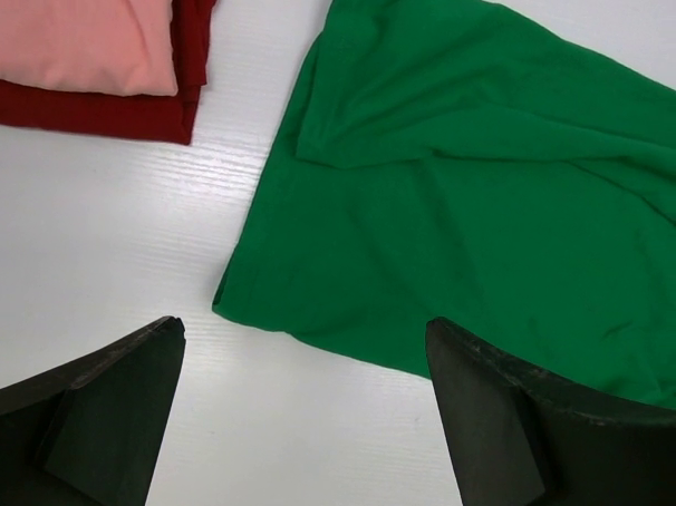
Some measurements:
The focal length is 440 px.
If the robot shifts sideways to the camera's right, does it go toward or away from the pink t-shirt at (109,47)? Format: JSON

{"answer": "away from"}

To tow the pink t-shirt at (109,47) toward the nearer side edge of the picture, do you pull it right? Format: JSON

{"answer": "no"}

